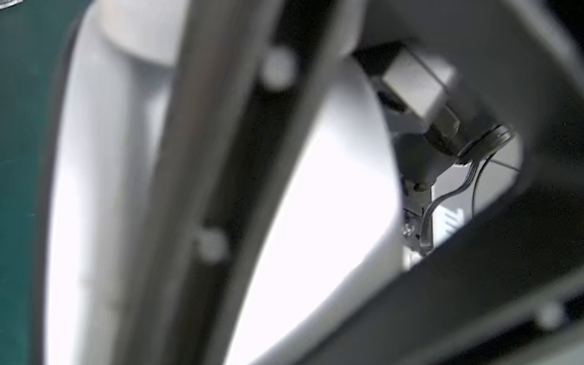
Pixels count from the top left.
checking depth order, the spot at (18,50) or the spot at (13,296) nearer the camera?
spot at (13,296)
Find the real distance, not the image one, between the spot at (18,50) and the spot at (14,189). Use centimetres.
14.5
Say the depth of the spot at (14,189). Use centimetres.
30.7
depth from camera for the spot at (8,204)
Use centimetres.
29.9
how far away is the spot at (29,126) from the camera in this shot
Use centimetres.
33.9
Roughly how far is the spot at (13,296) from the spot at (8,204) in the actual scene, in centimetres?
6.9
